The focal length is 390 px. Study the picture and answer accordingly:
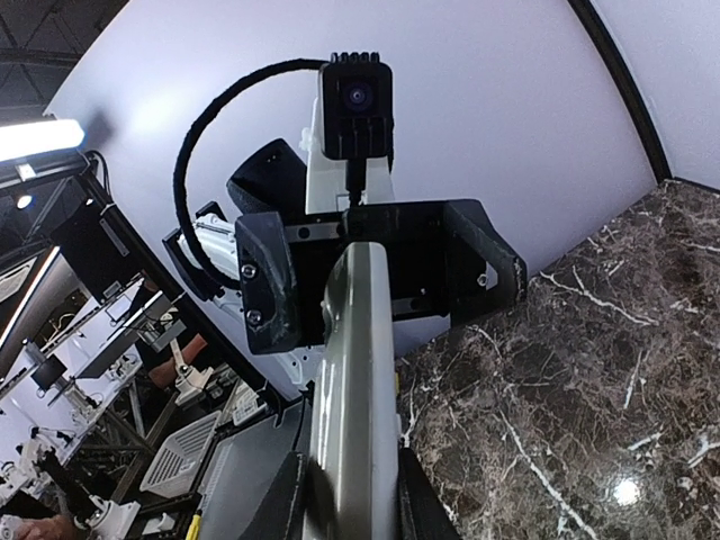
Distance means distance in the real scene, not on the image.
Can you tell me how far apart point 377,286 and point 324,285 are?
0.09 m

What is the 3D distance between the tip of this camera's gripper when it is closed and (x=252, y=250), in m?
0.10

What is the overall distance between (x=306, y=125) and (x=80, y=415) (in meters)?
3.23

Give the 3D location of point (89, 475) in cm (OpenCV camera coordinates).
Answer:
(-238.5, 187.3, 264.1)

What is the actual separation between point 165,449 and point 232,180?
4.050 ft

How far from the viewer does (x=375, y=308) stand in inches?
4.42

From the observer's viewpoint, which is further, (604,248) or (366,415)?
(604,248)

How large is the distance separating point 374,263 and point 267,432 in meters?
0.81

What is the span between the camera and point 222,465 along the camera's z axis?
818 millimetres

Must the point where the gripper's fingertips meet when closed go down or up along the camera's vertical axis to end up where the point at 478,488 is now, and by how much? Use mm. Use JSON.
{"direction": "down", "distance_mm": 207}

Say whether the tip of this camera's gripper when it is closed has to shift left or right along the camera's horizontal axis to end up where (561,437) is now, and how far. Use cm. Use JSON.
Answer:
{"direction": "right", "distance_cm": 24.7}

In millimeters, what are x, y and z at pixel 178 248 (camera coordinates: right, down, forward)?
(-224, -30, 471)

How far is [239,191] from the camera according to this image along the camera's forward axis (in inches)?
10.37

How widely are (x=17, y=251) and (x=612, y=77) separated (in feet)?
17.61

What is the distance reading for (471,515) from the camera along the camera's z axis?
36.6 centimetres

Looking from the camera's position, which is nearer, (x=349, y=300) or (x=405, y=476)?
(x=405, y=476)

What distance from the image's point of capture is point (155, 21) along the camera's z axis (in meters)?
0.58

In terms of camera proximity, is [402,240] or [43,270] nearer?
[402,240]

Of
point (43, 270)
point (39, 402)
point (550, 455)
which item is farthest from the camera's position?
point (43, 270)

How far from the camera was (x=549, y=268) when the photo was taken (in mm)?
654

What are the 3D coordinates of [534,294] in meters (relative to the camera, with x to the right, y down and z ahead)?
(0.328, 0.041, 0.628)

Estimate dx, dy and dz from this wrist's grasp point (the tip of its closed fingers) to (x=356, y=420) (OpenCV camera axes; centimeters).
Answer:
(0.1, -1.8, -1.0)

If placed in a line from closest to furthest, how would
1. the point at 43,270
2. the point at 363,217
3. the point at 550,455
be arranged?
the point at 363,217
the point at 550,455
the point at 43,270

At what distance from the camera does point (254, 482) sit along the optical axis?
26.77 inches

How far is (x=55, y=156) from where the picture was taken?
0.56 m

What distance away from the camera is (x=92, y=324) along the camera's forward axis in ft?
11.24

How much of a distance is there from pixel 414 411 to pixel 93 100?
0.87 m
